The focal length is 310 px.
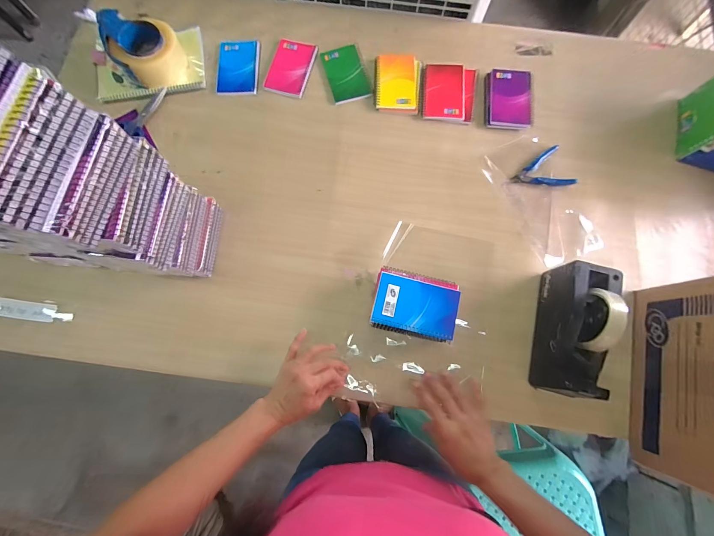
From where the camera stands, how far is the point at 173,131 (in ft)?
2.093

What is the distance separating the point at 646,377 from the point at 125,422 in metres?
1.922

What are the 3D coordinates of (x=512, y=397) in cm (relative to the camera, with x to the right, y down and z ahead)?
(26.2, 21.9, 51.5)

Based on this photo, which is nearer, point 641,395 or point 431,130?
point 641,395

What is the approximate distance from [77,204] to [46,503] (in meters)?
1.805

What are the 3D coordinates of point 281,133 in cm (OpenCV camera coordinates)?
(-15.7, -28.0, 63.5)

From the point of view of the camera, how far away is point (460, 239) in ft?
1.879

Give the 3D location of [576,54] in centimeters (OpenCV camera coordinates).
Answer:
(49.6, -48.2, 68.9)

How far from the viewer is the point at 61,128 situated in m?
0.277

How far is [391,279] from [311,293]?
0.525 feet

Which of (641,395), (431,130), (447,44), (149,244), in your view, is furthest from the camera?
(447,44)

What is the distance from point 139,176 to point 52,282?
1.281 feet

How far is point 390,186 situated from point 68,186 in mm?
470

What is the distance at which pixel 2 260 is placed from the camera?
1.840ft

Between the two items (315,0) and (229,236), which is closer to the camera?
(229,236)

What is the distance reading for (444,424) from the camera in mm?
445

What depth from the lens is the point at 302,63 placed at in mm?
672

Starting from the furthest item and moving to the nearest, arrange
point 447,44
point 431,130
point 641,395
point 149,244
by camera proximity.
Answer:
point 447,44 → point 431,130 → point 641,395 → point 149,244

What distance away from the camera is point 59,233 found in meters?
0.289

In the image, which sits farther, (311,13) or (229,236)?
(311,13)

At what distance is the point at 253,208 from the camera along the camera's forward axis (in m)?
0.598

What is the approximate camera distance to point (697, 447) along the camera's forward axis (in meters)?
0.407
